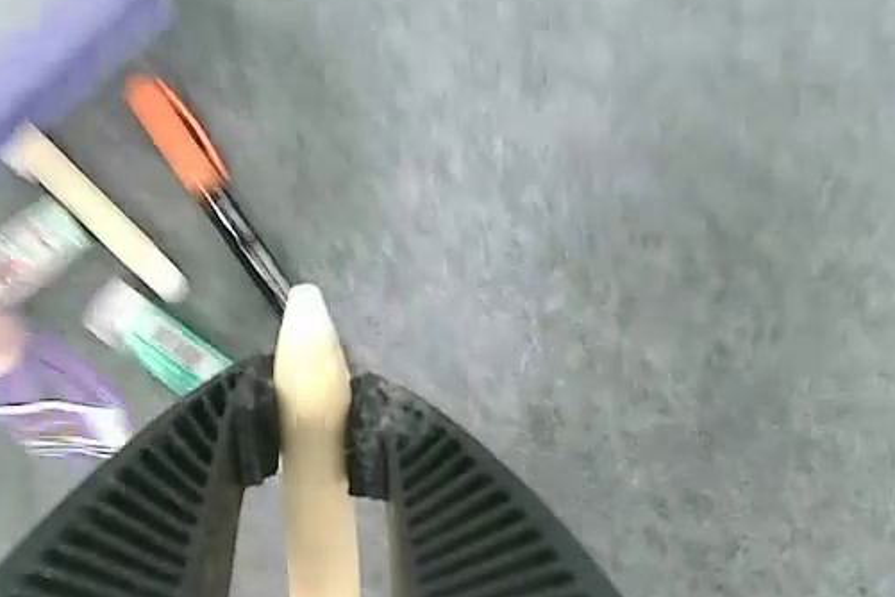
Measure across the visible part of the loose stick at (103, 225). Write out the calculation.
Actual size ~ 7.9 cm
Edge pixels: (14, 138), (179, 299)
Size in the image = sqrt((179 - 14)**2 + (299 - 138)**2) = 231 px
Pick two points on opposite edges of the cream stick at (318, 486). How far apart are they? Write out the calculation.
Actual size ~ 1.1 cm
Edge pixels: (281, 488), (347, 485)
Size in the image = sqrt((347 - 281)**2 + (488 - 485)**2) = 66 px
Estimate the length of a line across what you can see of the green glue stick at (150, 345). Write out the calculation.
Actual size ~ 1.9 cm
Edge pixels: (139, 362), (171, 317)
Size in the image = sqrt((171 - 139)**2 + (362 - 317)**2) = 55 px
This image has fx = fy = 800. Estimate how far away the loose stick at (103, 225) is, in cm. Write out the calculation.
Depth = focal length * actual size / size in the image = 800 * 7.9 / 231 = 27.4 cm
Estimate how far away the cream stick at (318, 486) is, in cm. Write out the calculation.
Depth = focal length * actual size / size in the image = 800 * 1.1 / 66 = 13.3 cm
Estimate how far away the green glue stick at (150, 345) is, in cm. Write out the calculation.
Depth = focal length * actual size / size in the image = 800 * 1.9 / 55 = 27.6 cm
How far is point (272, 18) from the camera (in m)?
0.298
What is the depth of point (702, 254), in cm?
30.5
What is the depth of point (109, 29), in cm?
29.2
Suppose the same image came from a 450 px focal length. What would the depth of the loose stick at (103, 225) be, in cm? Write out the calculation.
Depth = focal length * actual size / size in the image = 450 * 7.9 / 231 = 15.4 cm
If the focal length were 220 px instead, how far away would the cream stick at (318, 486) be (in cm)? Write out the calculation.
Depth = focal length * actual size / size in the image = 220 * 1.1 / 66 = 3.7 cm
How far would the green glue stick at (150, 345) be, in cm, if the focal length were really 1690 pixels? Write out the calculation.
Depth = focal length * actual size / size in the image = 1690 * 1.9 / 55 = 58.4 cm
